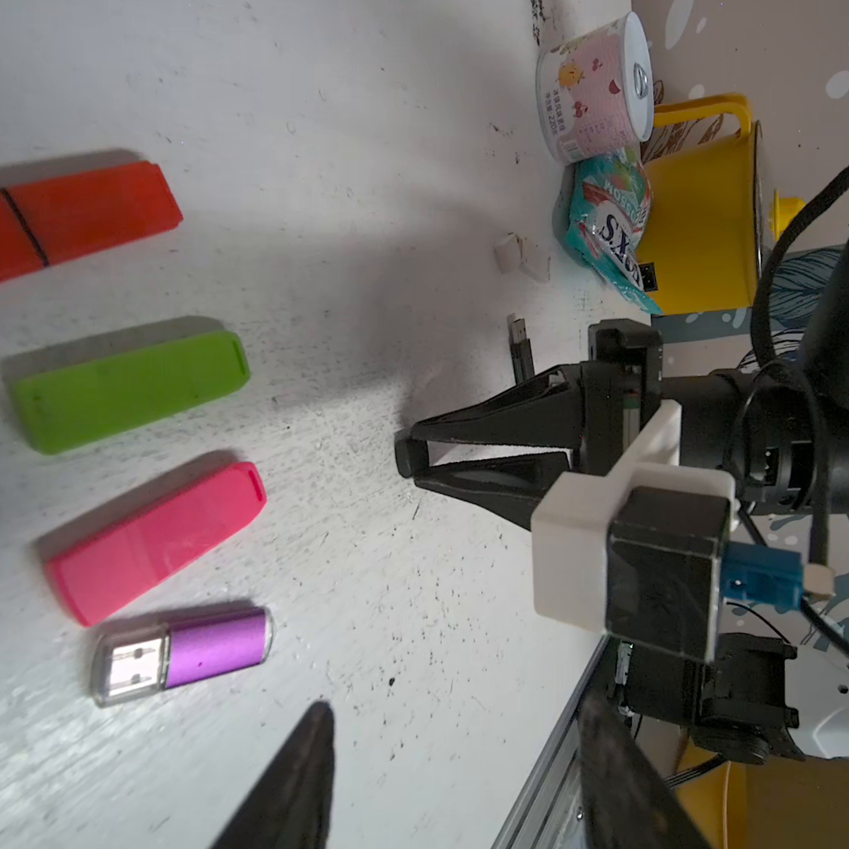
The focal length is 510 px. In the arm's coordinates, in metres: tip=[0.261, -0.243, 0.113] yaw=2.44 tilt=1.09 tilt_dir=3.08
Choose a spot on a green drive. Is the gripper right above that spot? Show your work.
Green drive: pixel (128, 388)
Going straight down, the gripper lands at: (189, 639)
Error right in the image: about -0.022 m
Error up in the image: about 0.064 m
Image right, in the arm's axes = (cos(yaw), sin(yaw)) = (cos(2.44), sin(2.44)) = (-0.764, 0.645)
Image up, in the arm's axes = (-sin(yaw), cos(yaw)) = (-0.645, -0.764)
Move = error right * image right + error up * image up = -0.022 * (-0.764, 0.645) + 0.064 * (-0.645, -0.764) = (-0.024, -0.063) m
New position = tip + move = (0.261, -0.243) + (-0.024, -0.063) = (0.237, -0.306) m
Length of the move = sqrt((-0.024)^2 + (-0.063)^2) = 0.067 m
Lined up (within 0.02 m)? 0.067 >= 0.02, so no
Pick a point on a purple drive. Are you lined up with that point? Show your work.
Purple drive: pixel (204, 646)
Going straight down, the gripper lands at: (189, 639)
Error right in the image: about 0.004 m
Error up in the image: about -0.003 m
Image right, in the arm's axes = (cos(yaw), sin(yaw)) = (cos(2.44), sin(2.44)) = (-0.764, 0.645)
Image up, in the arm's axes = (-sin(yaw), cos(yaw)) = (-0.645, -0.764)
Move = error right * image right + error up * image up = 0.004 * (-0.764, 0.645) + (-0.003) * (-0.645, -0.764) = (-0.001, 0.005) m
New position = tip + move = (0.261, -0.243) + (-0.001, 0.005) = (0.260, -0.238) m
Length of the move = sqrt((-0.001)^2 + 0.005^2) = 0.005 m
Lined up (within 0.02 m)? 0.005 < 0.02, so yes
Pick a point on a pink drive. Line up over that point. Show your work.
Pink drive: pixel (158, 539)
Going straight down, the gripper lands at: (189, 639)
Error right in the image: about -0.011 m
Error up in the image: about 0.027 m
Image right, in the arm's axes = (cos(yaw), sin(yaw)) = (cos(2.44), sin(2.44)) = (-0.764, 0.645)
Image up, in the arm's axes = (-sin(yaw), cos(yaw)) = (-0.645, -0.764)
Move = error right * image right + error up * image up = -0.011 * (-0.764, 0.645) + 0.027 * (-0.645, -0.764) = (-0.009, -0.028) m
New position = tip + move = (0.261, -0.243) + (-0.009, -0.028) = (0.252, -0.271) m
Length of the move = sqrt((-0.009)^2 + (-0.028)^2) = 0.029 m
Lined up before the move (within 0.02 m)? 0.029 >= 0.02, so no
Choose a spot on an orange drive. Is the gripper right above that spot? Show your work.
Orange drive: pixel (45, 226)
Going straight down, the gripper lands at: (189, 639)
Error right in the image: about -0.041 m
Error up in the image: about 0.096 m
Image right, in the arm's axes = (cos(yaw), sin(yaw)) = (cos(2.44), sin(2.44)) = (-0.764, 0.645)
Image up, in the arm's axes = (-sin(yaw), cos(yaw)) = (-0.645, -0.764)
Move = error right * image right + error up * image up = -0.041 * (-0.764, 0.645) + 0.096 * (-0.645, -0.764) = (-0.031, -0.100) m
New position = tip + move = (0.261, -0.243) + (-0.031, -0.100) = (0.230, -0.343) m
Length of the move = sqrt((-0.031)^2 + (-0.100)^2) = 0.105 m
Lined up (within 0.02 m)? 0.105 >= 0.02, so no
